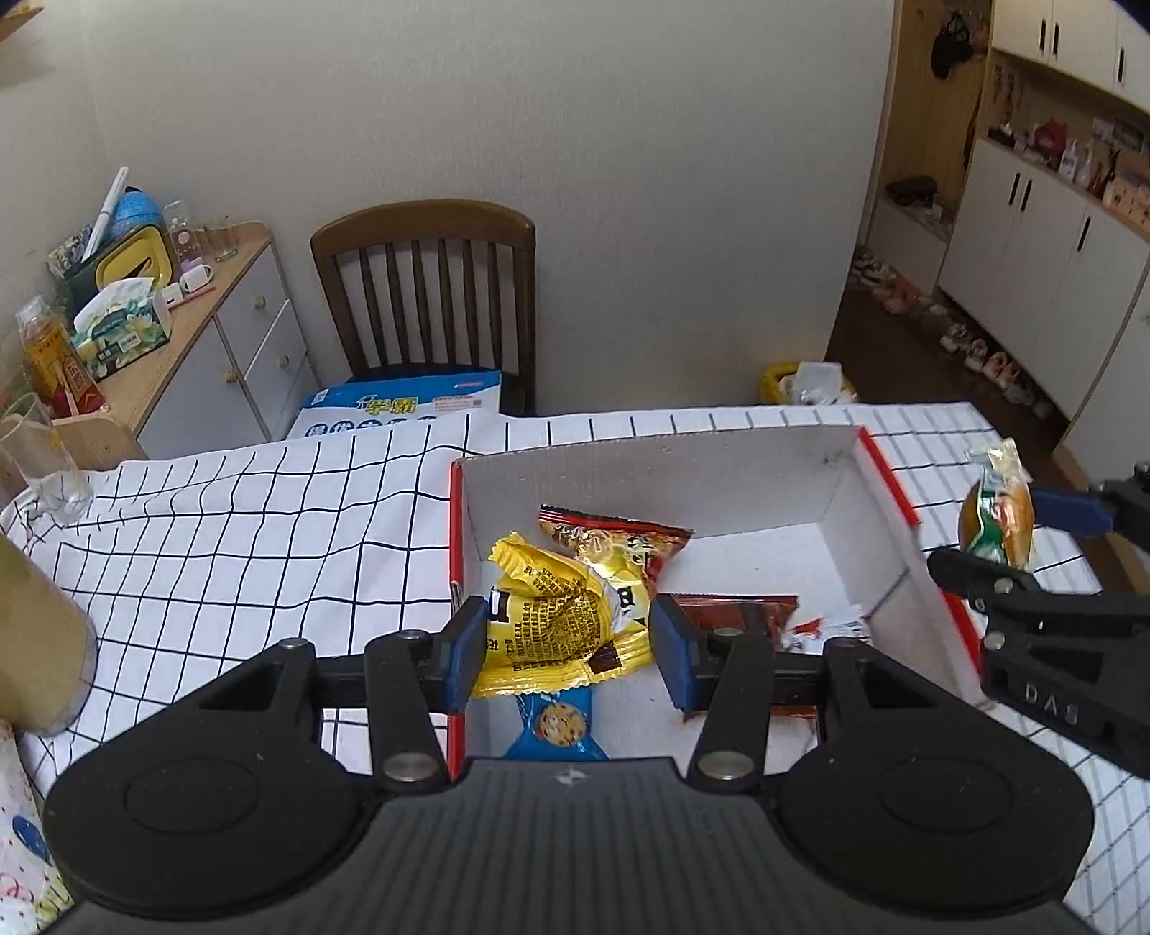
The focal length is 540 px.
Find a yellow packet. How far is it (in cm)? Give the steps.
Location: (557, 615)
Edge pixels: (552, 691), (569, 559)
Size in pixels = √((569 - 552)² + (691 - 559)²) = 133 px
Actual size ≈ 3.5 cm
Depth = focal length · actual size / size in pixels = 540 · 3.5 / 133 = 14.2 cm
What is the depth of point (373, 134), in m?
0.78
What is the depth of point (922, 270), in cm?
210.4
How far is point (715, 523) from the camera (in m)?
0.39
